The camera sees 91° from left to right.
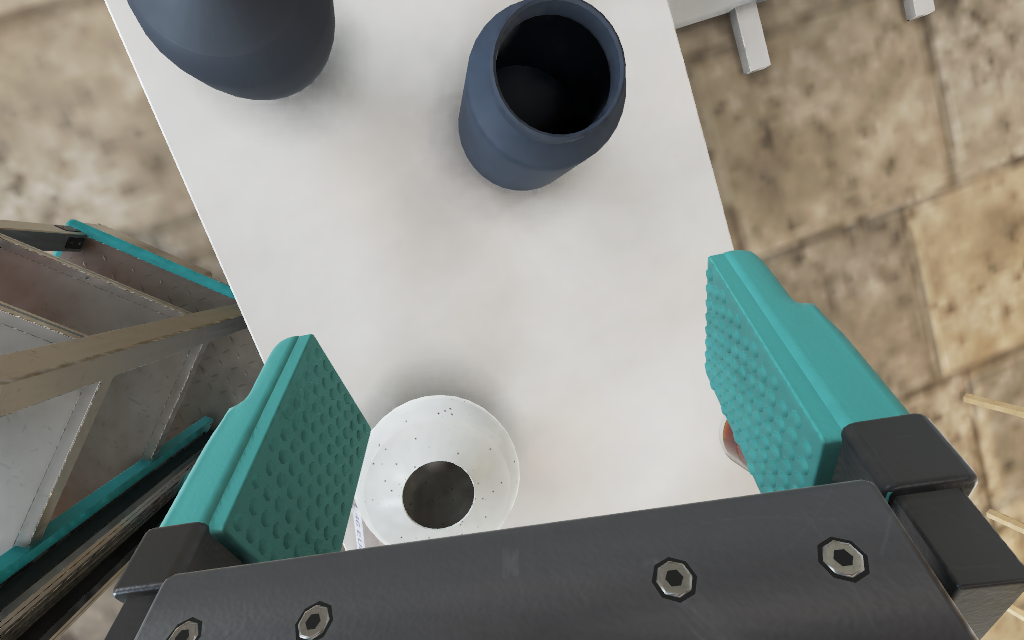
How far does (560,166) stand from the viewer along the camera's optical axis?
1.218ft

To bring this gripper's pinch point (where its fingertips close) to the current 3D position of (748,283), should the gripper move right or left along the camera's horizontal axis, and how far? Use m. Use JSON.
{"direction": "right", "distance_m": 0.046}

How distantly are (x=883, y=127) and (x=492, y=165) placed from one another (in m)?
1.495

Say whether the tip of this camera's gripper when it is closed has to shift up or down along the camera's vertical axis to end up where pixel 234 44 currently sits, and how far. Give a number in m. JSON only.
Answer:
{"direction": "up", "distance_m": 0.184}

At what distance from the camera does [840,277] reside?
1.439 m

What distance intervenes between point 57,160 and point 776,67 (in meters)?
1.740

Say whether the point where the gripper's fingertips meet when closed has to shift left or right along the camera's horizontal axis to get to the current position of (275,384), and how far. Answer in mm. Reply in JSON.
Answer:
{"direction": "left", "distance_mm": 54}

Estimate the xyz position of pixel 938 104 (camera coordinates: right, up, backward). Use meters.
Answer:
(1.197, 0.605, -1.423)

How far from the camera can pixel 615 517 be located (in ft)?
0.209

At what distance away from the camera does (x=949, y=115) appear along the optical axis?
1.432m

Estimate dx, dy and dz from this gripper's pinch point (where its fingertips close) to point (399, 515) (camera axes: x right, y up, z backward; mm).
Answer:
(-93, -150, -281)

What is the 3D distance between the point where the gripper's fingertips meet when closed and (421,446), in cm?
30.4

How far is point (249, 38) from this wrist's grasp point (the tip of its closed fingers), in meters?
0.318

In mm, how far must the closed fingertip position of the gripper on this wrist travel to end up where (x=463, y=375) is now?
388

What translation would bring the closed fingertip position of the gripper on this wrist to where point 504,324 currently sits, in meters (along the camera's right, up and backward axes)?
(-0.009, 0.004, -0.382)

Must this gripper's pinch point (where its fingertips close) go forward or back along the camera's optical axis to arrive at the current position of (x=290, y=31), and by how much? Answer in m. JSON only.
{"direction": "forward", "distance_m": 0.202}

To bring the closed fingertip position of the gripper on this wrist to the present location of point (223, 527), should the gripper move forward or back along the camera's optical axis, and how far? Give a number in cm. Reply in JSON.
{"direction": "back", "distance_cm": 4.6}

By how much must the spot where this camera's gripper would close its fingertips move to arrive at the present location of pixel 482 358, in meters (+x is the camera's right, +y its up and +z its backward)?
(-0.031, -0.030, -0.382)

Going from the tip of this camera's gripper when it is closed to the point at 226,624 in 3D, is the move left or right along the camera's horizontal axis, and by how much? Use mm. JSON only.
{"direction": "left", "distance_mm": 37}

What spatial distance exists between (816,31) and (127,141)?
1.717 metres
